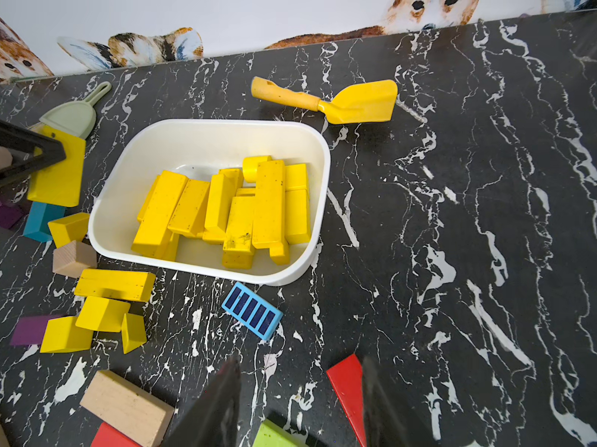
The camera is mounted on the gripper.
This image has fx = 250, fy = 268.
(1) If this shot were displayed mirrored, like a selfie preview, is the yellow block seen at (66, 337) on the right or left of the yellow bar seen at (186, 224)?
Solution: right
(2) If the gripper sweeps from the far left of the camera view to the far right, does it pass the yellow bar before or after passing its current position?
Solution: before
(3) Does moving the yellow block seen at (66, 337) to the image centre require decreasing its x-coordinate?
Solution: no
